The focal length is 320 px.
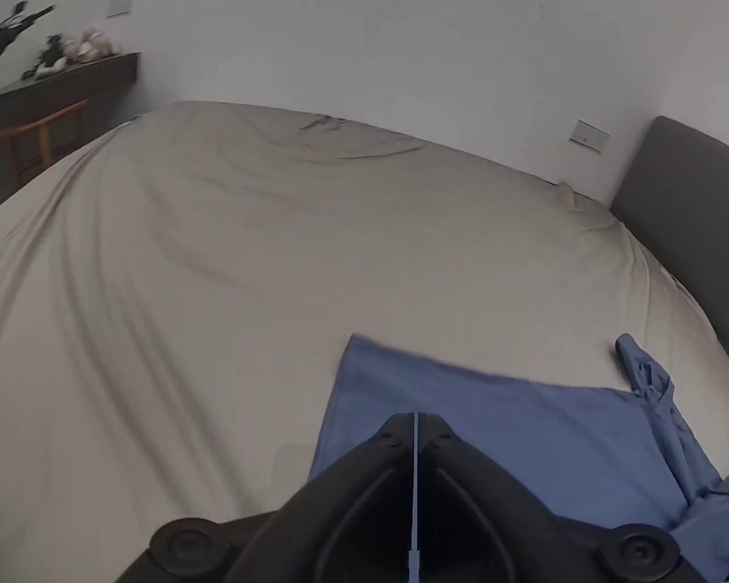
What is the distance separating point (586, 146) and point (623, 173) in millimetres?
245

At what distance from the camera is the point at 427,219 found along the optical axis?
660 millimetres

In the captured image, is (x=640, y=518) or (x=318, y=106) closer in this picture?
(x=640, y=518)

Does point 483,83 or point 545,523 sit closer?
point 545,523

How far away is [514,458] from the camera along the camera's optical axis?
29.8cm

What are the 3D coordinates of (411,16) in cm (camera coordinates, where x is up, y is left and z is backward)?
(94.4, -11.9, -84.1)

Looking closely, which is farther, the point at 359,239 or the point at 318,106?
the point at 318,106

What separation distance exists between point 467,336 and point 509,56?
41.92 inches

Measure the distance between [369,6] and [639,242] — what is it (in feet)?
4.30

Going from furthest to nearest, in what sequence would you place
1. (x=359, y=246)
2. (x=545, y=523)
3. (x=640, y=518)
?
1. (x=359, y=246)
2. (x=640, y=518)
3. (x=545, y=523)

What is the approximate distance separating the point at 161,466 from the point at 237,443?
0.08 m

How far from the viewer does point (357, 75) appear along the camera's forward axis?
3.318 ft

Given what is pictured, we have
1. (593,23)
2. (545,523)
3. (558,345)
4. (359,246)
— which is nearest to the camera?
(545,523)

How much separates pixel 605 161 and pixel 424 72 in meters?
0.85

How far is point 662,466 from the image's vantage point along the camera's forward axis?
0.28 metres

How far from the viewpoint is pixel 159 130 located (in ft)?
2.72

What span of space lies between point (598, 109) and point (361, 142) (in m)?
0.95

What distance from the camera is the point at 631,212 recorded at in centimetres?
97.5

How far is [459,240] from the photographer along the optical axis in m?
0.62

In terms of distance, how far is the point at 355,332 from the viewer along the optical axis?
0.40m

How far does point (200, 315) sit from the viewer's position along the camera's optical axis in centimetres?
38.1

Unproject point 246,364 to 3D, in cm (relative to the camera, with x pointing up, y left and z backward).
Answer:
(-8.0, 13.3, -34.4)

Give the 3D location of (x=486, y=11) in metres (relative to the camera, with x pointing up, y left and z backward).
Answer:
(0.968, -0.373, -0.778)
